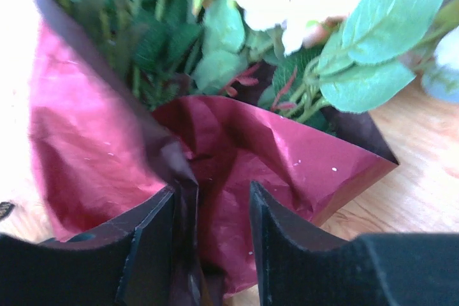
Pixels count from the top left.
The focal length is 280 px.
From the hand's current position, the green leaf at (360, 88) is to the right.
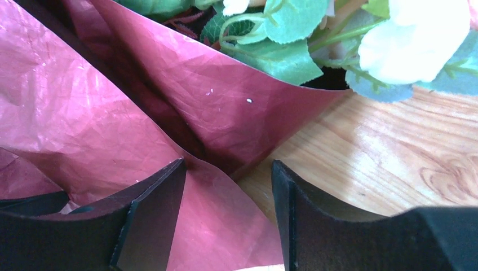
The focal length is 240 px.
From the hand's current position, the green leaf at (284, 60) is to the right.
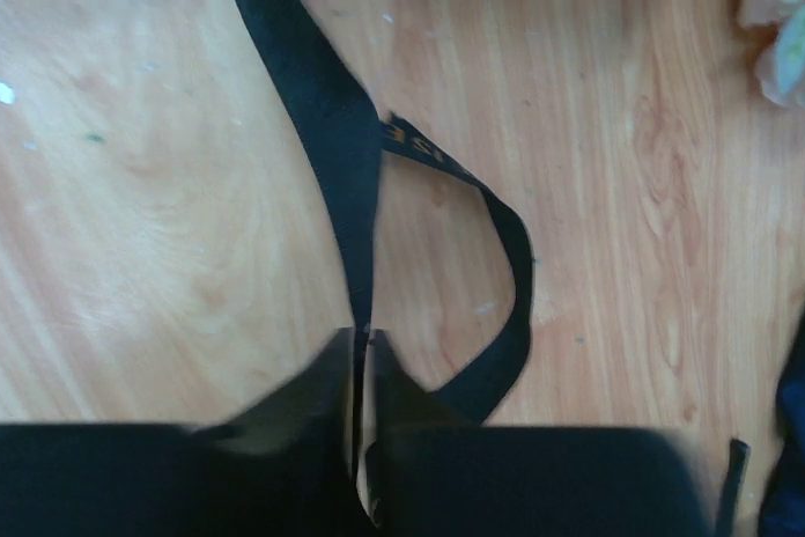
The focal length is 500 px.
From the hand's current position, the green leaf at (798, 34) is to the right.
